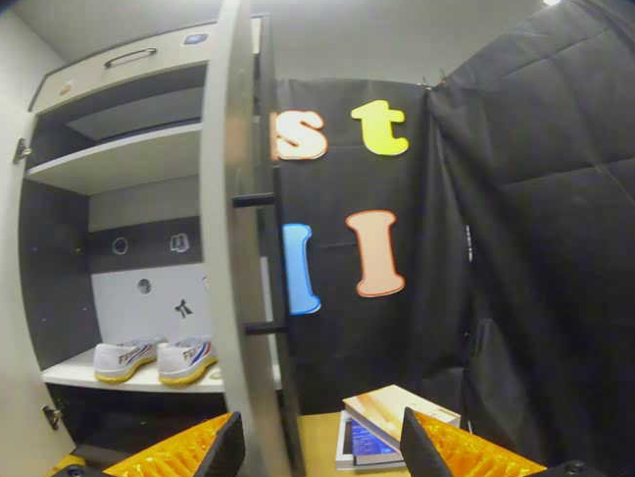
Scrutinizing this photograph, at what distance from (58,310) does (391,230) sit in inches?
40.61

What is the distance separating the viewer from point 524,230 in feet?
2.26

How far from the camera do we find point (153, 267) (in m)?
0.67

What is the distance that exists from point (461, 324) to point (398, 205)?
533mm

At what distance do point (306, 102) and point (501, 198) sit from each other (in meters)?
0.81

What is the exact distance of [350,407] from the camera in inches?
28.07

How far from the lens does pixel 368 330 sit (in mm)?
1012

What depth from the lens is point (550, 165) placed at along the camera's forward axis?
0.58m

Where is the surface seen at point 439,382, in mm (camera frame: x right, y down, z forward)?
(444, 570, 952)

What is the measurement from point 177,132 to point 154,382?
0.46 m

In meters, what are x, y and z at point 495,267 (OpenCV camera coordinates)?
(0.540, 0.081, 0.842)

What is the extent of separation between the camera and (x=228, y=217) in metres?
0.20

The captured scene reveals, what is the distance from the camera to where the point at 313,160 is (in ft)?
3.58

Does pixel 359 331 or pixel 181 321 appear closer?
pixel 181 321

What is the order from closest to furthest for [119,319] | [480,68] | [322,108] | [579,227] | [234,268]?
[234,268], [579,227], [119,319], [480,68], [322,108]

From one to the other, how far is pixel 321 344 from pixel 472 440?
3.125 ft

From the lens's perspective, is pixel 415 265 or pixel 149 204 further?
pixel 415 265

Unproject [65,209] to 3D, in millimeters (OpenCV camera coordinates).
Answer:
(-596, -110, 566)

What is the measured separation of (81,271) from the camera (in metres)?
0.61

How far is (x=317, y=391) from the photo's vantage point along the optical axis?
0.96 meters

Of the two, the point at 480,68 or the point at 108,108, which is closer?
the point at 108,108

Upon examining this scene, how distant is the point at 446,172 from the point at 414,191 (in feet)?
0.54

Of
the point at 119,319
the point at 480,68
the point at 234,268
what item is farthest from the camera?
the point at 480,68
